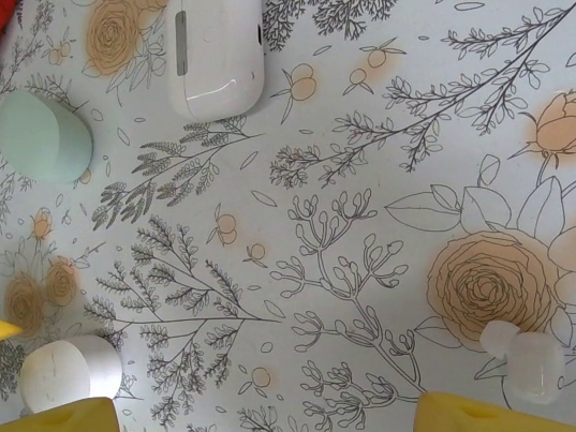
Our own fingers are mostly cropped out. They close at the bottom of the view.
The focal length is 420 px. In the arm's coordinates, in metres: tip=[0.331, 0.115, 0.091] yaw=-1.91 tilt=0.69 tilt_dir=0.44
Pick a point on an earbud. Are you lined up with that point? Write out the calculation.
Earbud: at (525, 362)
Going straight down, the gripper lands at: (365, 353)
Gap right in the image ~ 0.053 m
Gap up in the image ~ 0.002 m
Image right, in the arm's axes = (cos(yaw), sin(yaw)) = (cos(-1.91), sin(-1.91)) = (-0.333, -0.943)
Image up, in the arm's axes = (-sin(yaw), cos(yaw)) = (0.943, -0.333)
Move = gap right * image right + gap up * image up = 0.053 * (-0.333, -0.943) + 0.002 * (0.943, -0.333) = (-0.016, -0.051) m
Target = tip + move = (0.331, 0.115) + (-0.016, -0.051) = (0.315, 0.064) m
Length of the move = sqrt((-0.016)**2 + (-0.051)**2) = 0.053 m
Lined up (within 0.02 m)? 0.053 >= 0.02, so no
